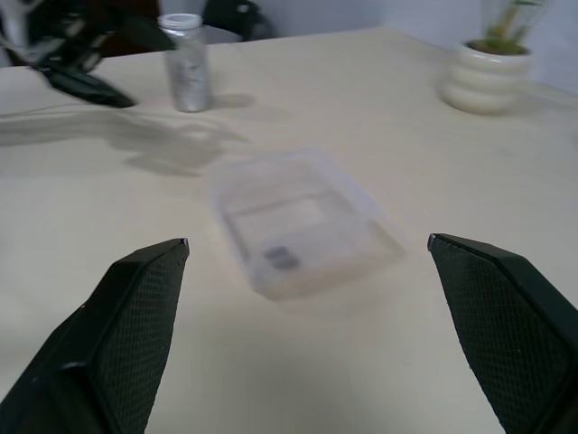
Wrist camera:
Does the point at [517, 303] fall at a range of less than 12 centimeters from the camera?
Yes

Which is nearer to the camera, would you say: the point at [177, 162] or the point at [367, 281]?
The point at [367, 281]

Is the point at [79, 13] less than 20 centimeters from the camera?
No

